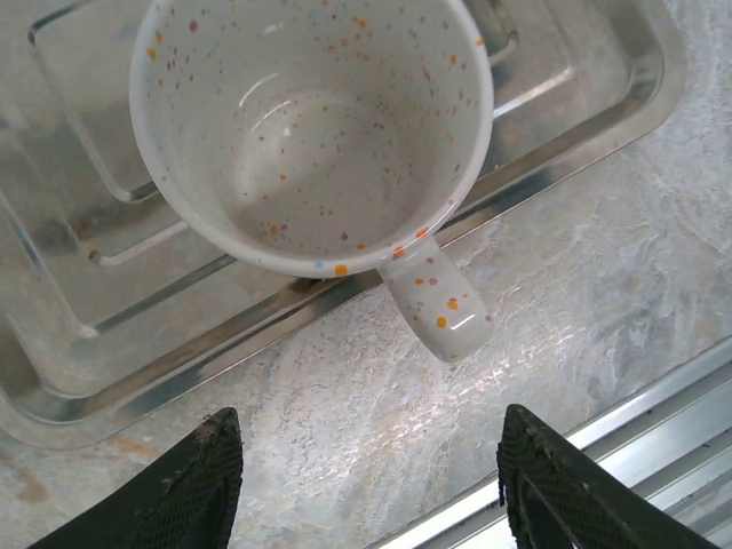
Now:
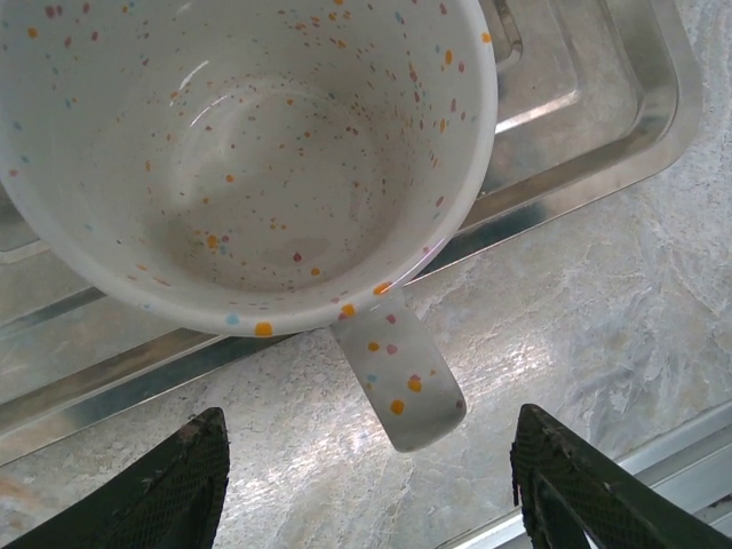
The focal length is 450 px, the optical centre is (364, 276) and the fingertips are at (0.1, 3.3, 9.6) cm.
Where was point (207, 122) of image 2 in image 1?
[260, 134]
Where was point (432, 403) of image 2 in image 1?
[468, 317]
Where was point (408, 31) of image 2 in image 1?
[420, 42]
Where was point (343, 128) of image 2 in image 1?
[371, 125]
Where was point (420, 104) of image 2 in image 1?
[435, 97]
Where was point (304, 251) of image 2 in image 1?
[350, 230]
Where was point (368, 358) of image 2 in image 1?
[416, 290]
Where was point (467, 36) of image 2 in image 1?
[465, 43]
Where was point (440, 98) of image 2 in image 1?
[450, 91]
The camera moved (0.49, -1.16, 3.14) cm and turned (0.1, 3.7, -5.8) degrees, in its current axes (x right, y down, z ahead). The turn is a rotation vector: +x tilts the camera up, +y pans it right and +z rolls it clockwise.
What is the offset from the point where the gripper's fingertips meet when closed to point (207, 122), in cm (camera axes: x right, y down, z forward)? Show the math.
In image 1: (260, 134)
Lens distortion: small
Without the rotation = (260, 134) rotated by (-0.1, -3.7, 5.8) degrees = (244, 121)
Disparity in x = 244 - 207 = 37 px
Pixels from centre = 244 - 364 = -120 px
Depth = (focal length * move right - pixels from centre * move ahead) / disparity = (450 * 0.49 - (-120) * 3.14) / 37 = (220.5 - (-376.8)) / 37 = 597.3 / 37 = 16.1 cm
Right of the camera = (x - centre x) * depth / focal length = (207 - 364) * 16.1 / 450 = -5.6 cm
Down from the camera = (y - centre y) * depth / focal length = (122 - 276) * 16.1 / 450 = -5.5 cm
Offset = (right, down, depth) - fingertips = (-5.6, -5.5, 16.1) - (0.1, 3.3, 9.6) = (-5.7, -8.8, 6.5) cm
Between the fingers? no
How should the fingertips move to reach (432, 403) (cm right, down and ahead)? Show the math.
In image 1: (468, 317)
Lens distortion: small
Without the rotation = (468, 317) rotated by (-0.1, -3.7, 5.8) degrees = (433, 326)
Disparity in y = 326 - 403 = -77 px
Pixels from centre = 326 - 276 = 50 px
Depth = (focal length * move down - pixels from centre * move ahead) / disparity = (450 * (-1.16) - 50 * 3.14) / (-77) = (-522 - 157) / (-77) = -679 / (-77) = 8.8 cm
Right of the camera = (x - centre x) * depth / focal length = (432 - 364) * 8.8 / 450 = 1.3 cm
Down from the camera = (y - centre y) * depth / focal length = (403 - 276) * 8.8 / 450 = 2.5 cm
Offset = (right, down, depth) - fingertips = (1.3, 2.5, 8.8) - (0.1, 3.3, 9.6) = (1.2, -0.8, -0.8) cm
Between the fingers? maybe
